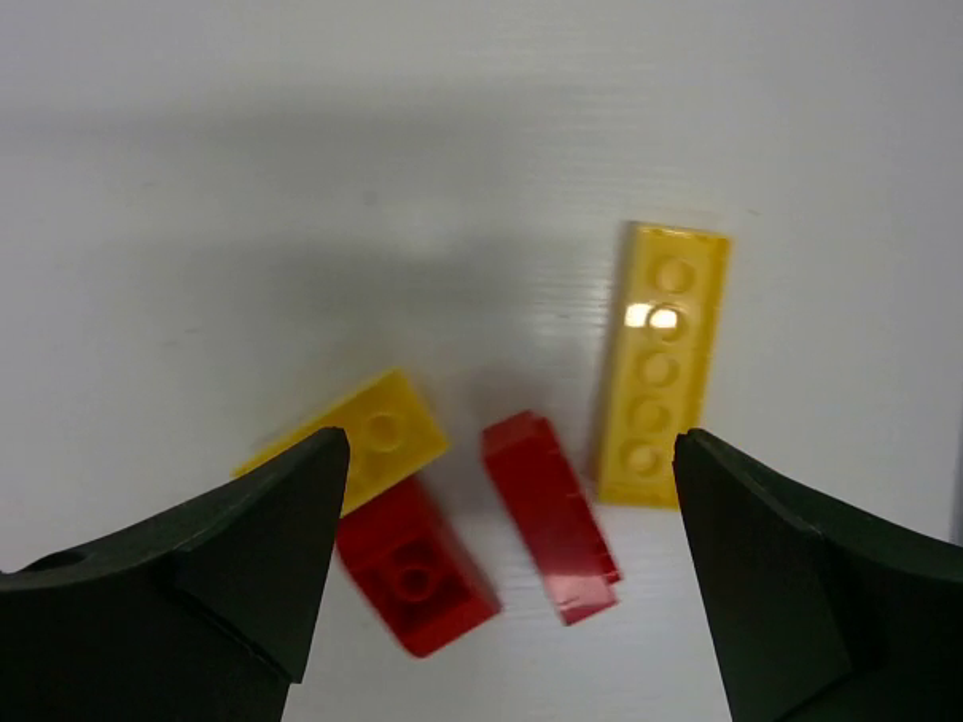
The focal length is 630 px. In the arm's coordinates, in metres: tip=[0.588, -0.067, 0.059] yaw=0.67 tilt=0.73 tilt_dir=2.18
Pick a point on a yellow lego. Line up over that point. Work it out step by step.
Yellow lego: at (674, 264)
Going straight down, the gripper lands at: (500, 383)
Gap right in the picture ≈ 0.059 m
Gap up in the picture ≈ 0.042 m
Picture right, in the arm's axes = (cos(yaw), sin(yaw)) = (cos(0.67), sin(0.67)) = (0.784, 0.621)
Picture up, in the arm's axes = (-sin(yaw), cos(yaw)) = (-0.621, 0.784)
Move = gap right × picture right + gap up × picture up = 0.059 × (0.784, 0.621) + 0.042 × (-0.621, 0.784) = (0.020, 0.070) m
New position = tip + move = (0.588, -0.067) + (0.020, 0.070) = (0.608, 0.003) m
Distance to move = √(0.020² + 0.070²) = 0.073 m
Lined up before moving (within 0.02 m)? 0.073 ≥ 0.02, so no
